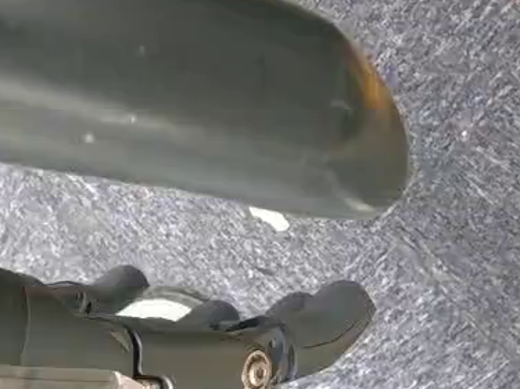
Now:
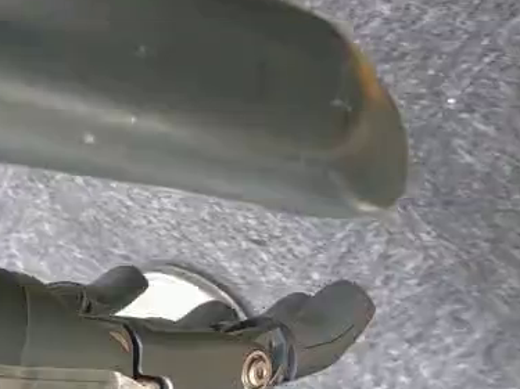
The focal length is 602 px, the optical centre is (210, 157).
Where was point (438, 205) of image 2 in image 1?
[450, 239]
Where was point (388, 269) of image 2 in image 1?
[398, 304]
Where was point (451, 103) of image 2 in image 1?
[464, 136]
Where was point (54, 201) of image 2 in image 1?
[61, 223]
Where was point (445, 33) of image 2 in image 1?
[459, 65]
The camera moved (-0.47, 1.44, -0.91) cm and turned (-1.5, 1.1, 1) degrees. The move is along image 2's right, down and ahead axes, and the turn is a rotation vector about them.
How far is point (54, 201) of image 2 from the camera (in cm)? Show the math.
Same point in image 1: (61, 223)
Lens distortion: small
Without the rotation = (61, 223) rotated by (1.5, -1.1, -1) degrees = (50, 210)
Disparity in y = 210 - 201 = 9 px, too small to triangulate
Depth by eye ≈ 102.1 cm
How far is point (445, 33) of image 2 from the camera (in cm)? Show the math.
Same point in image 1: (459, 65)
Lens distortion: small
Without the rotation = (459, 65) rotated by (1.5, -1.1, -1) degrees = (445, 45)
Disparity in y = 45 - 33 = 12 px
Pixels from centre = 45 - 157 = -112 px
Depth = (focal length × move down - pixels from centre × move ahead) / disparity = (602 × 1.44 - (-112) × (-0.91)) / 12 = (866.88 - 101.92) / 12 = 764.96 / 12 = 63.7 cm
